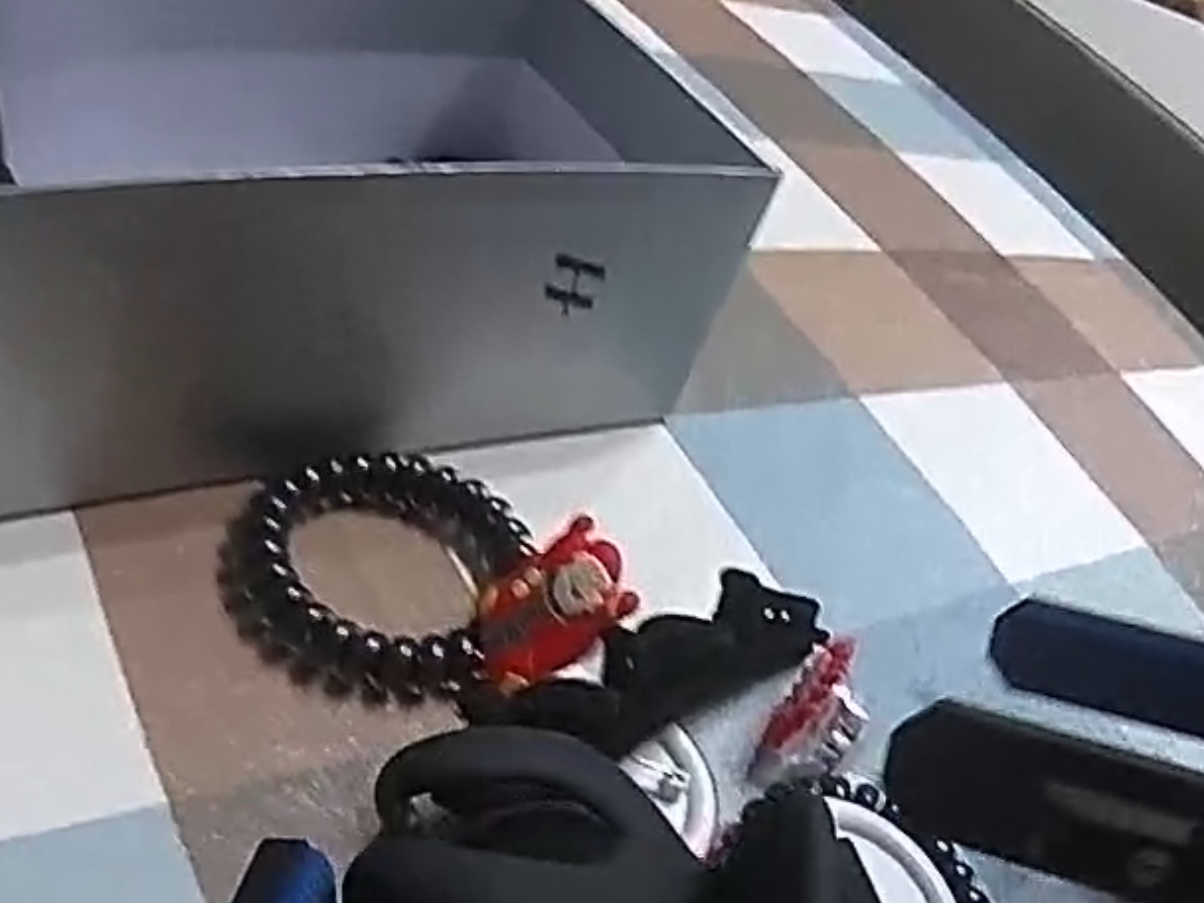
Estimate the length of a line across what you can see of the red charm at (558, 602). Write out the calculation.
True size ≈ 2.7 cm
Edge pixels: (482, 661), (620, 555)
Size in pixels = √((620 - 482)² + (661 - 555)²) = 174 px
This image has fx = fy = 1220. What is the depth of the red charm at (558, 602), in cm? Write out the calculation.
Depth = focal length · true size / size in pixels = 1220 · 2.7 / 174 = 18.9 cm
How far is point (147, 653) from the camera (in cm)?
18.4
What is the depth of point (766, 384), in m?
0.289
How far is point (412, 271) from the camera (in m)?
0.195
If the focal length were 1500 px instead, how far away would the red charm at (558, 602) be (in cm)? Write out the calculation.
Depth = focal length · true size / size in pixels = 1500 · 2.7 / 174 = 23.3 cm
